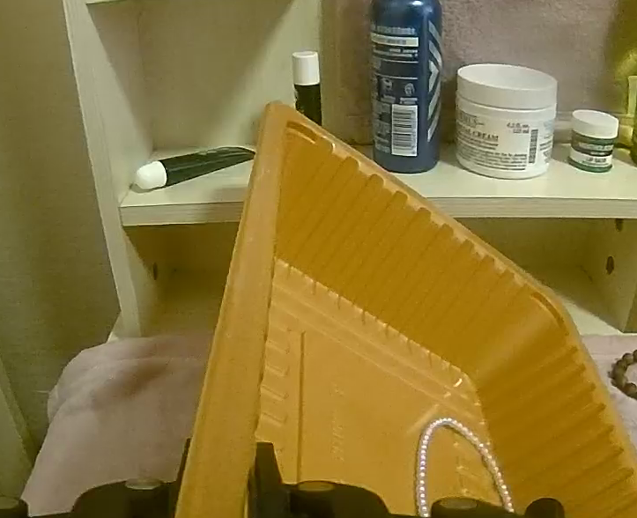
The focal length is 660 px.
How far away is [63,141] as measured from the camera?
0.44 m

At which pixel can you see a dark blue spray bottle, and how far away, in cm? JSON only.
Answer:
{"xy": [403, 51], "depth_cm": 35.7}

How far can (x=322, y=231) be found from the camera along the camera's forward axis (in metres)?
0.33

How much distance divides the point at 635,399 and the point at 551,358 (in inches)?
2.67

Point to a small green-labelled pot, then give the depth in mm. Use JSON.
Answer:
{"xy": [593, 139], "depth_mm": 390}

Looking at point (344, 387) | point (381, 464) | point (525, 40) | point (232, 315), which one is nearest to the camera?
point (232, 315)

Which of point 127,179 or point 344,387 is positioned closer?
point 344,387

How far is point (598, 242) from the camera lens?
45.5 cm

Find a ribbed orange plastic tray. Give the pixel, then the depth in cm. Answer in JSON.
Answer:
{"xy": [425, 302], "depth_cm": 35.7}

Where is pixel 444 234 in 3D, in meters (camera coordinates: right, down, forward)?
(0.067, -0.013, 0.345)

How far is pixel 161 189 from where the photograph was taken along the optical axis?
15.01 inches

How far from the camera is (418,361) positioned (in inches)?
13.83

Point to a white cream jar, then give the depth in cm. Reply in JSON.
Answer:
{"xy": [503, 122], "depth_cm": 36.9}

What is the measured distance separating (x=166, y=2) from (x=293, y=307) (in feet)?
0.75

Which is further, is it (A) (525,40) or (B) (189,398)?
(A) (525,40)

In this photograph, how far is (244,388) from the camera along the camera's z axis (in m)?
0.14

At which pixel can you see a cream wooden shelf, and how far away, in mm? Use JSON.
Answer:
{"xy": [470, 201], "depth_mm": 370}

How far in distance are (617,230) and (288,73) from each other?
0.25 meters

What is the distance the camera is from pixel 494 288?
360 mm

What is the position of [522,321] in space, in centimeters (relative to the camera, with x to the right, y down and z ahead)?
(11.9, 3.5, 36.6)

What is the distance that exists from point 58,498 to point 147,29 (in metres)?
0.30

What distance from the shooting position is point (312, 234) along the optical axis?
1.083ft
